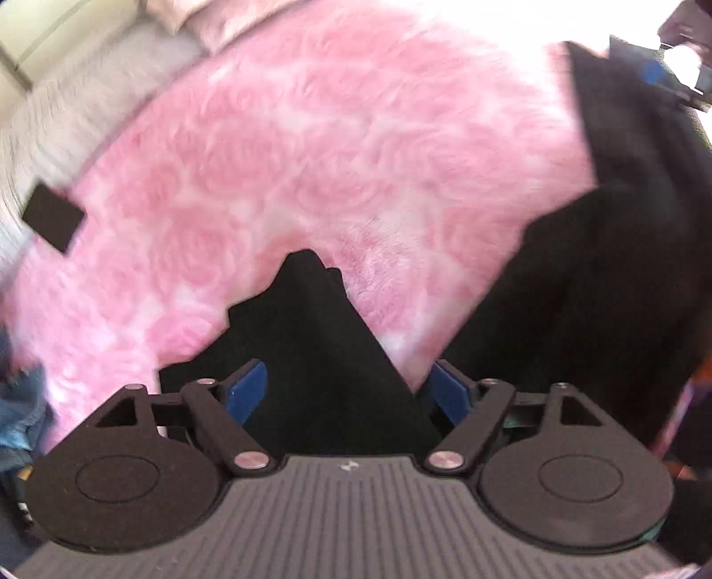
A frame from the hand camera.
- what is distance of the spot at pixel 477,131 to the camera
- 26.3 centimetres
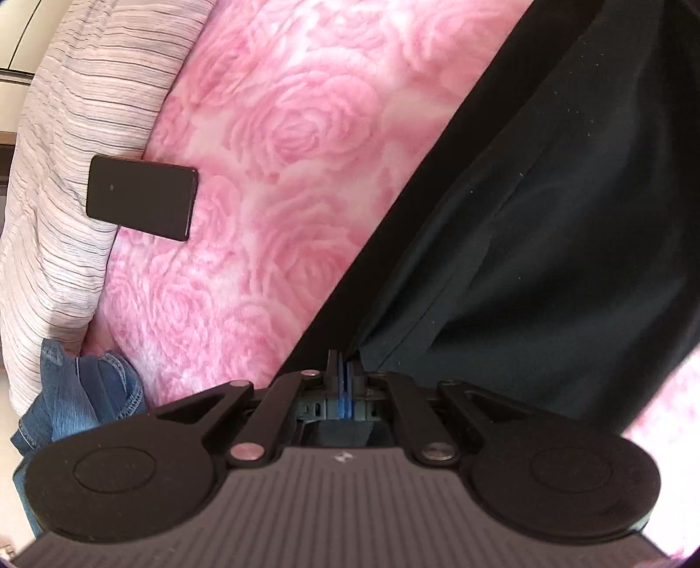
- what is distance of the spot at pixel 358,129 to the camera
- 17.8 centimetres
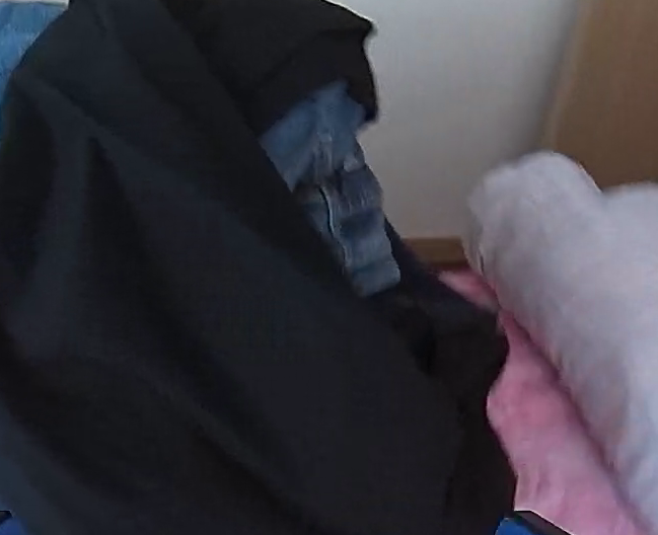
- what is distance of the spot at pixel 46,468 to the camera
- 26.1 centimetres
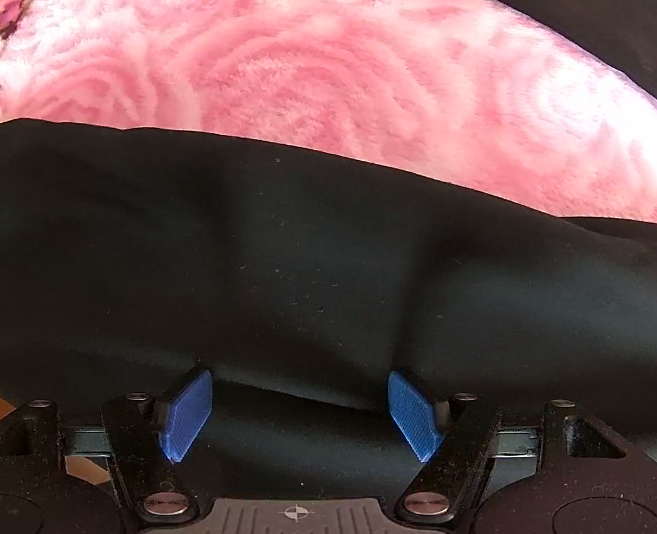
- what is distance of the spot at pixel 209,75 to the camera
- 18.3 centimetres
